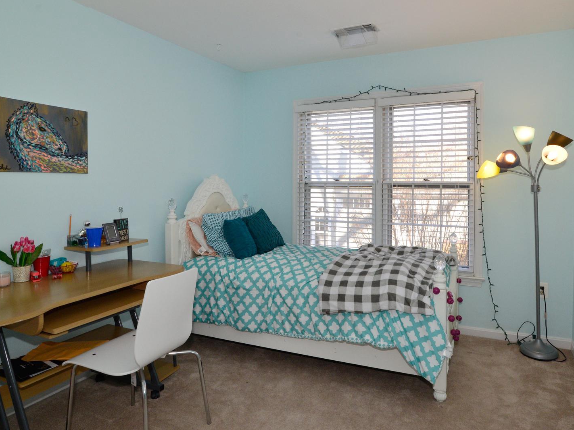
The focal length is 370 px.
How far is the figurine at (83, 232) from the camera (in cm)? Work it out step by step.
Edges: (86, 220), (82, 246)
Physical size: about 16.4 cm
Apparent size = sqrt((86 - 82)^2 + (246 - 220)^2) = 26 px
Distance = focal length * physical size / apparent size = 370 * 16.4 / 26 = 233.4 cm
